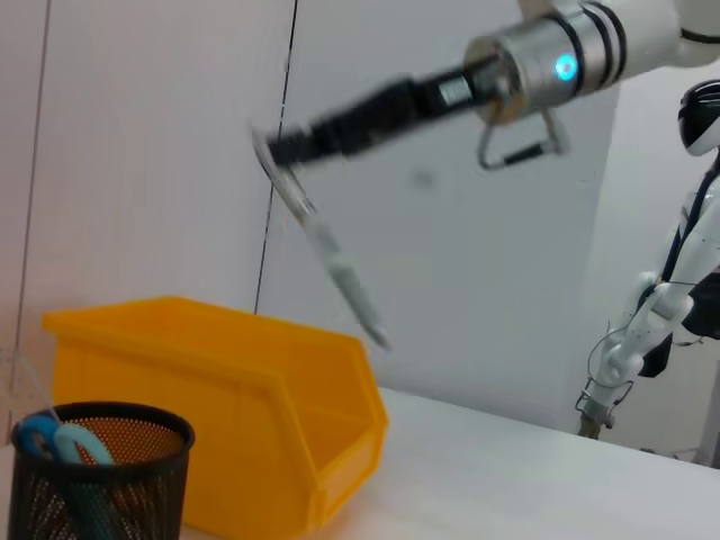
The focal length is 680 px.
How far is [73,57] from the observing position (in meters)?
0.533

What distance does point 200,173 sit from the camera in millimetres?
732

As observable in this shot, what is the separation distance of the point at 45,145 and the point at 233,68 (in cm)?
28.8

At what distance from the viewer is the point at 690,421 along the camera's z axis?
2.568 metres

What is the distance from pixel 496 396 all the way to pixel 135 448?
0.544m

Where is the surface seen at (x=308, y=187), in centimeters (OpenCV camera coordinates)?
(-5.7, -11.1, 88.7)

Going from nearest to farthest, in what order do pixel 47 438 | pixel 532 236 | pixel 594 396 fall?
pixel 47 438 → pixel 532 236 → pixel 594 396

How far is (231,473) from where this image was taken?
0.436 metres

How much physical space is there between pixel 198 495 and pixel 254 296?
1.573ft

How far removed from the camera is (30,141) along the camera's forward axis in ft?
1.669

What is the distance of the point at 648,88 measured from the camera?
243.4 cm

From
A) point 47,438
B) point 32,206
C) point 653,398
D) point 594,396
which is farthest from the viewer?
point 653,398

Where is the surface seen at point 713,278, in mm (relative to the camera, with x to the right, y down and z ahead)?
(1000, 15, 1920)

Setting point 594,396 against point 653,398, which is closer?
point 594,396

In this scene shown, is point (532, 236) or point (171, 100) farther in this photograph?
point (532, 236)

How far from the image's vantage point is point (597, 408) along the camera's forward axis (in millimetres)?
2002

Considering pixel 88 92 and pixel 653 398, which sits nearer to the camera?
pixel 88 92

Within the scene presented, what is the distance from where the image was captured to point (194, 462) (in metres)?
0.445

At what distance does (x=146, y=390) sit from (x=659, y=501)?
467 millimetres

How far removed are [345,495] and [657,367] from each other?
1786mm

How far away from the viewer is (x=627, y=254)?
250.6 centimetres

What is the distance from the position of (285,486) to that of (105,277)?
28.9cm

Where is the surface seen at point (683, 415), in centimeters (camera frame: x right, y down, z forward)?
(122.9, 53.1, 257.5)
